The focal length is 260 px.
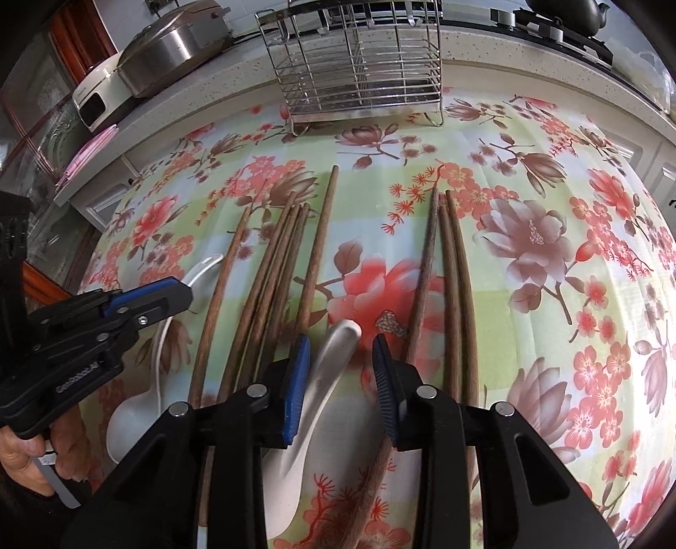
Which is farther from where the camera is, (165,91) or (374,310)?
(165,91)

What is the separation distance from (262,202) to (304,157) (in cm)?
6.5

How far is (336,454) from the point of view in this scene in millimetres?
112

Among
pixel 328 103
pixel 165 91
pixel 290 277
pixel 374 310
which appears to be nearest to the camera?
pixel 374 310

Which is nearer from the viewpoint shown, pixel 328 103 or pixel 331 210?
pixel 331 210

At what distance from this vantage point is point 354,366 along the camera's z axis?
0.437ft

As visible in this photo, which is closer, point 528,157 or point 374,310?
point 374,310

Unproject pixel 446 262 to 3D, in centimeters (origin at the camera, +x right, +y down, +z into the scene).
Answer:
(6.5, -1.0, 14.8)

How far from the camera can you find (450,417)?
6.2 cm

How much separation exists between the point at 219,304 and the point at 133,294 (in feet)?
0.209

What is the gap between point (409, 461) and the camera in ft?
0.337

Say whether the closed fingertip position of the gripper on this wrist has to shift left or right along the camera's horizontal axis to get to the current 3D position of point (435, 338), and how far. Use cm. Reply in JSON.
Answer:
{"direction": "right", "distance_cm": 5.0}

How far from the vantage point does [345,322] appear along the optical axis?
0.129m

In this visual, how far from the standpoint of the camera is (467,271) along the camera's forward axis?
0.140m

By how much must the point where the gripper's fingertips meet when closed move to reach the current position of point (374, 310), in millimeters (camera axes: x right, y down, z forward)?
(19, -19, 17)

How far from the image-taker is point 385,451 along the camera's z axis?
0.347ft

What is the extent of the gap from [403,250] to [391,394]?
0.337ft

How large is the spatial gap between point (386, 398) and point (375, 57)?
0.270 metres

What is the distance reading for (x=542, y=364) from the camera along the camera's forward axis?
10.8 cm

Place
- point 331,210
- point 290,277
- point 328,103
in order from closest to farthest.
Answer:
point 290,277 < point 331,210 < point 328,103

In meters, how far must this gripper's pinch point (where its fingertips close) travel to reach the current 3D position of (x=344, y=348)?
0.003

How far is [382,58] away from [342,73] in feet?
0.141

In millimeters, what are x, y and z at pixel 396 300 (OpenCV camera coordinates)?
(32, 12, 146)

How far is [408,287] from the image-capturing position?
0.149m

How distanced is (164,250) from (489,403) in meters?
0.292

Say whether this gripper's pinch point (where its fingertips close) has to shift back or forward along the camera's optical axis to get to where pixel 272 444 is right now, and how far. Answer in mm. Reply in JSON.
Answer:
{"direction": "back", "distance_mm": 66}

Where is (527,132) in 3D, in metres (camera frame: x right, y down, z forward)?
(0.215, -0.168, 0.203)
